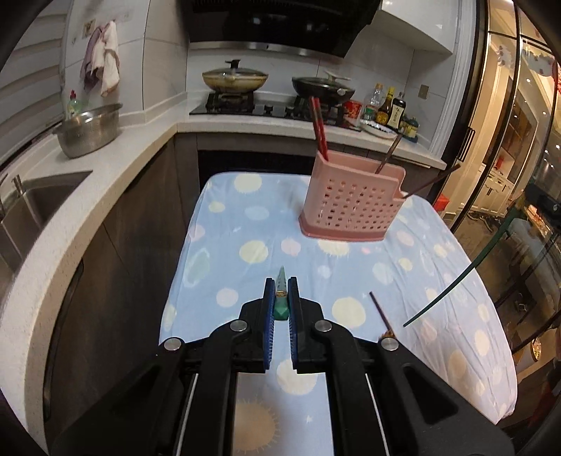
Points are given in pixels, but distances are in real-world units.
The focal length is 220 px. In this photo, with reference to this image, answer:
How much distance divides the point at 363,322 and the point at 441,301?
0.637 ft

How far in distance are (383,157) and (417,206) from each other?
0.396 m

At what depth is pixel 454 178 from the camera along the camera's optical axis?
168.0cm

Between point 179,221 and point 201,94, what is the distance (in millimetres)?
807

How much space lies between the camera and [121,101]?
553 millimetres

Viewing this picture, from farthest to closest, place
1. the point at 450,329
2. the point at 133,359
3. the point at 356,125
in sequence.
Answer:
1. the point at 356,125
2. the point at 133,359
3. the point at 450,329

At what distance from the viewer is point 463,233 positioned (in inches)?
84.01

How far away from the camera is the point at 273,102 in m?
1.065

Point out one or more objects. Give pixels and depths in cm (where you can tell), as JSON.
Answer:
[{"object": "dark chopstick", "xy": [379, 313], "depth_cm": 28.8}, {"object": "green chopstick", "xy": [282, 301]}]

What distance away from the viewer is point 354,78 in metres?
1.089

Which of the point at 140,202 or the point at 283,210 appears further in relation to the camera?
the point at 140,202

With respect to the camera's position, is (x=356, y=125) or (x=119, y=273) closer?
(x=119, y=273)

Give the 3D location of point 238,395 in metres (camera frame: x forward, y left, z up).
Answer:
(0.182, 0.047, -0.186)

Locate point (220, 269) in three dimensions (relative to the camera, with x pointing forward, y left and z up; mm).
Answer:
(308, 91, -62)

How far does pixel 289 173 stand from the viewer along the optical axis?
2.940 ft

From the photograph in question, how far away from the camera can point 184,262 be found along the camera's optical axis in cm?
30.5

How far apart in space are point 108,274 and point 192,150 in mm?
583

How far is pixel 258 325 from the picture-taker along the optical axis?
8.3 cm
